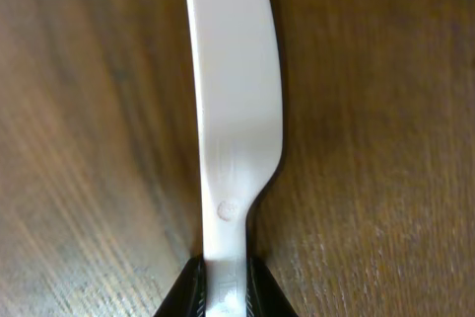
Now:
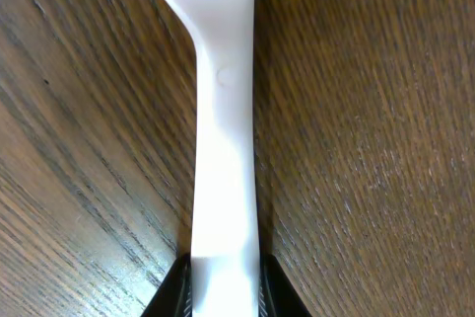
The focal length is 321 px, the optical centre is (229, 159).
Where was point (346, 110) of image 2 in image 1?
[397, 165]
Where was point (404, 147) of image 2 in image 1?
[436, 206]
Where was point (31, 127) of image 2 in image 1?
[134, 129]
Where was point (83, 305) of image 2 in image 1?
[118, 310]
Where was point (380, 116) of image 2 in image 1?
[422, 175]
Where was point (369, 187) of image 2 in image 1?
[401, 236]
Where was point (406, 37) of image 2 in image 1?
[453, 115]
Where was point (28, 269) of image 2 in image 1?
[79, 263]
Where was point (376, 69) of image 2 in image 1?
[427, 137]
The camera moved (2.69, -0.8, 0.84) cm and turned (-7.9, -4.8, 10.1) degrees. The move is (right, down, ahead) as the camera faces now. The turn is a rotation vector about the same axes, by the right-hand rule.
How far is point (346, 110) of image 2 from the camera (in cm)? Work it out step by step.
Same point in image 1: (397, 165)
Lens distortion: small
Corrected for the turn = (397, 165) rotated by (7.9, 4.8, -10.1) degrees = (430, 86)
Parallax in x = 430 - 346 = 84 px
Pixels from centre = 430 - 229 = 201 px
Depth = (focal length × move right - pixels from centre × move ahead) / parallax = (321 × 2.69 - 201 × 0.84) / 84 = (863.49 - 168.84) / 84 = 694.65 / 84 = 8.3 cm
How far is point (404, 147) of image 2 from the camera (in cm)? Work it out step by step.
Same point in image 1: (436, 206)
Lens distortion: small
Corrected for the turn = (436, 206) rotated by (7.9, 4.8, -10.1) degrees = (477, 122)
Parallax in x = 477 - 404 = 73 px
Pixels from centre = 477 - 229 = 248 px
Depth = (focal length × move right - pixels from centre × move ahead) / parallax = (321 × 2.69 - 248 × 0.84) / 73 = (863.49 - 208.32) / 73 = 655.17 / 73 = 9.0 cm
